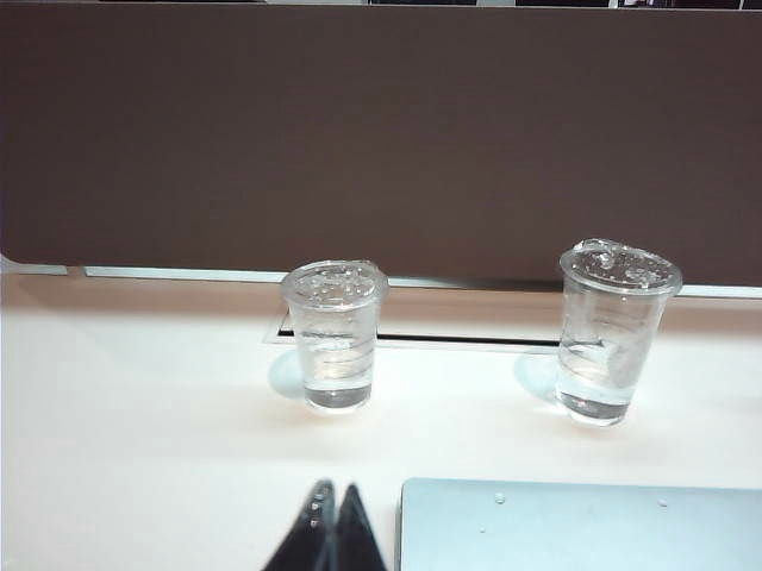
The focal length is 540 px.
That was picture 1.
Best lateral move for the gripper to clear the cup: left.
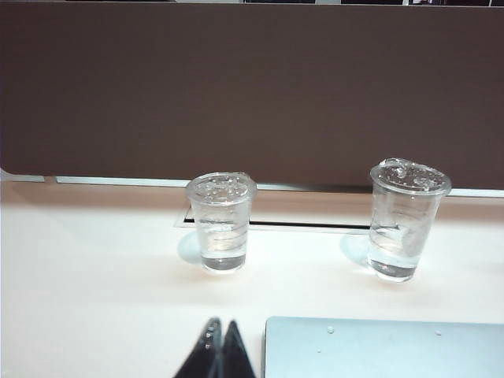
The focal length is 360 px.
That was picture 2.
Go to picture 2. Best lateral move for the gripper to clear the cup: left.
